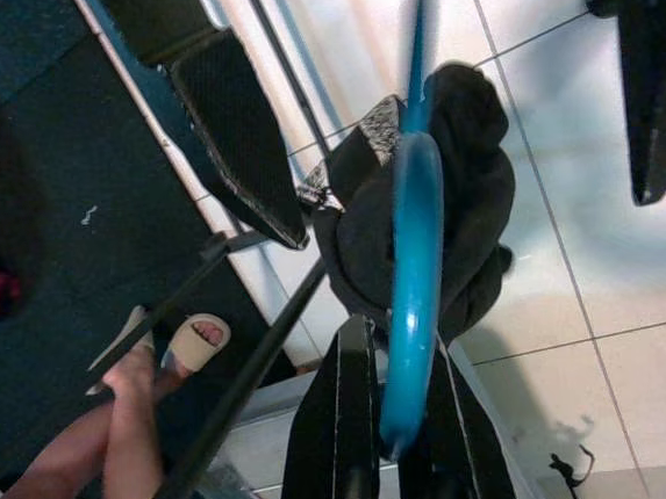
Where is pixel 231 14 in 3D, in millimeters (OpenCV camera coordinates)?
(-167, -387, 780)

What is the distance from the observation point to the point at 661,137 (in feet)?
0.28

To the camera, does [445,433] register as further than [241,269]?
No

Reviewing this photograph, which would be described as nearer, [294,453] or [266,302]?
[294,453]

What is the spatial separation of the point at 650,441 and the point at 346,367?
3.606 feet

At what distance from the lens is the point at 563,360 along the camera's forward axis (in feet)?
2.94

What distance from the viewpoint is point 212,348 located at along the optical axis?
107.5 centimetres

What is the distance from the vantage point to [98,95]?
2.933 feet

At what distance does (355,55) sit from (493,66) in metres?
0.22

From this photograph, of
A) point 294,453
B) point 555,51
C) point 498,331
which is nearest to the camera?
point 294,453

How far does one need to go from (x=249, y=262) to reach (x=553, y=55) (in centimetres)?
65.3

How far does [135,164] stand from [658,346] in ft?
3.43

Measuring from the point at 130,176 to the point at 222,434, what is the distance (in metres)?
0.72

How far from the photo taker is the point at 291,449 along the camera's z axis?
2.71 inches

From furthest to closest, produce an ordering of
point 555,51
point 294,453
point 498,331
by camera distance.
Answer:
point 498,331 > point 555,51 > point 294,453

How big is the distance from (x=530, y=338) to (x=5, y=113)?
1.15m

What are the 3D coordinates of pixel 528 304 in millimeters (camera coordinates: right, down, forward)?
(365, 104, 874)

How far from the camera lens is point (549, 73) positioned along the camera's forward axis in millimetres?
701

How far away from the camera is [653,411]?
890 mm

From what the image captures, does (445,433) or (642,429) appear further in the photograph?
(642,429)

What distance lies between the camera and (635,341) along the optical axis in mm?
847

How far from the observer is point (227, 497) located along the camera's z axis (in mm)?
836

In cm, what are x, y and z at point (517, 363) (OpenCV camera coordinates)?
(36.5, 22.8, 92.3)
